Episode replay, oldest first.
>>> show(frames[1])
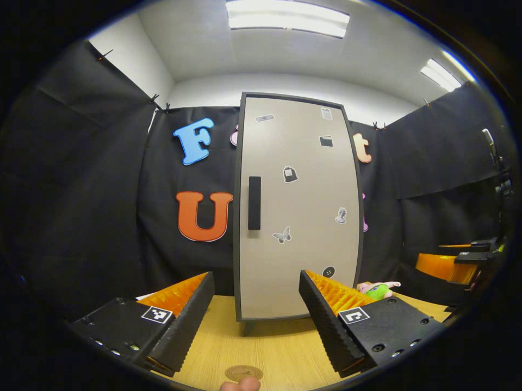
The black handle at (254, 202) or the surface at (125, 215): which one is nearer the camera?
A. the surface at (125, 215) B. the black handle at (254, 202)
B.
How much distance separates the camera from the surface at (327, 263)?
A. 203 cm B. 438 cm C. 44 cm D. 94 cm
C.
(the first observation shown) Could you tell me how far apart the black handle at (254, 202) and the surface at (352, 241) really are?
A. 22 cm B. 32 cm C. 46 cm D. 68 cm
B.
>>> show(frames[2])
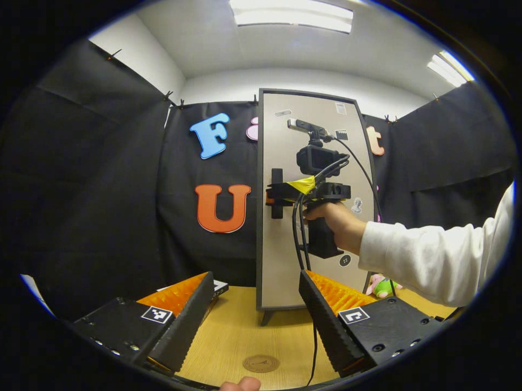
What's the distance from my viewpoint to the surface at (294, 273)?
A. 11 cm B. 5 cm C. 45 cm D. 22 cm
C.
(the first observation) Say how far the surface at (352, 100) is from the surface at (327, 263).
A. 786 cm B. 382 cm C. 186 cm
C.
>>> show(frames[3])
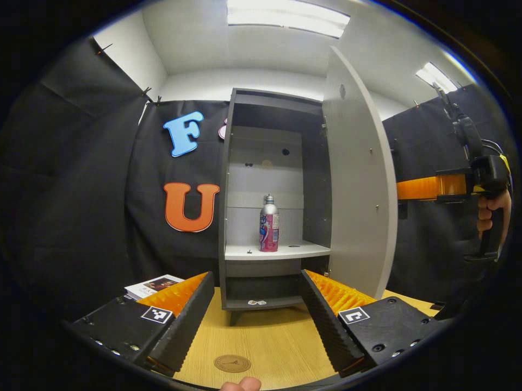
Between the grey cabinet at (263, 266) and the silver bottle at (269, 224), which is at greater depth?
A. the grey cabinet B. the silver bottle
A.
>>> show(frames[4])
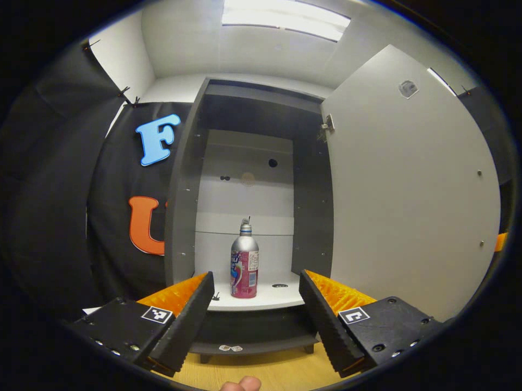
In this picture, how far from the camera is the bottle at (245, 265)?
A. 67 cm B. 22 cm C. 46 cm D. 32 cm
D.
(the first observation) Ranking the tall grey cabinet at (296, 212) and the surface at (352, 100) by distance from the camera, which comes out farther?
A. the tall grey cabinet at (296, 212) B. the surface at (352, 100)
B.
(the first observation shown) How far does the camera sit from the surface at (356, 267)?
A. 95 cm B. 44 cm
B.
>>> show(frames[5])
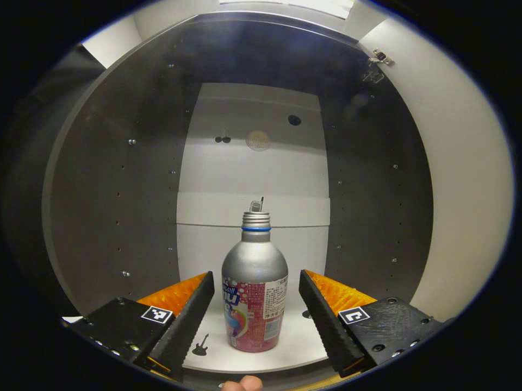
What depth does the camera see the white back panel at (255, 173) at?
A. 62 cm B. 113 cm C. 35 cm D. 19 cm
C.
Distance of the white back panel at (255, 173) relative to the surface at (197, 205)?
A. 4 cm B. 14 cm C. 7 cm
B.
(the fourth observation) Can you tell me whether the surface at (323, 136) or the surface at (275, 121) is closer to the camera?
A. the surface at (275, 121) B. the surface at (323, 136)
B.
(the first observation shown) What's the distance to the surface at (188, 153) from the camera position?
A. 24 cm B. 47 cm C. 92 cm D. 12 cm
C.
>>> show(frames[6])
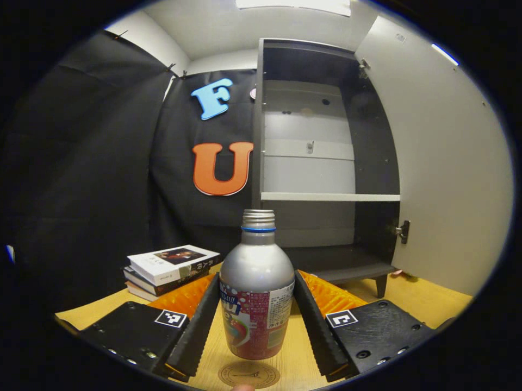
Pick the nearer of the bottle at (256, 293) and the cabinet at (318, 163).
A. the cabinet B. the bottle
B.
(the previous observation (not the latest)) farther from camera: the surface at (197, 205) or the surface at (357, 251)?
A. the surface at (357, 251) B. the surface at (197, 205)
B.
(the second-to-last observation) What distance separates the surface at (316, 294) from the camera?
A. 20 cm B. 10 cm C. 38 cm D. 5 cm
B.
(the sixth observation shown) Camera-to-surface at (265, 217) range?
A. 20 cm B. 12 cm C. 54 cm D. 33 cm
B.
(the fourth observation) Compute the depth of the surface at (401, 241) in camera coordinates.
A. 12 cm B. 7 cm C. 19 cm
C.
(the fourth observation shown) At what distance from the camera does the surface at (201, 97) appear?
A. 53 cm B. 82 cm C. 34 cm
C.
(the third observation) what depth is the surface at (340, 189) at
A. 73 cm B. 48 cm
B.
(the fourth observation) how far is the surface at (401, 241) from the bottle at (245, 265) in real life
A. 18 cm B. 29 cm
B.
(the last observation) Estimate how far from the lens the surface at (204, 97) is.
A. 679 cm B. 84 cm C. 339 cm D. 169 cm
B.
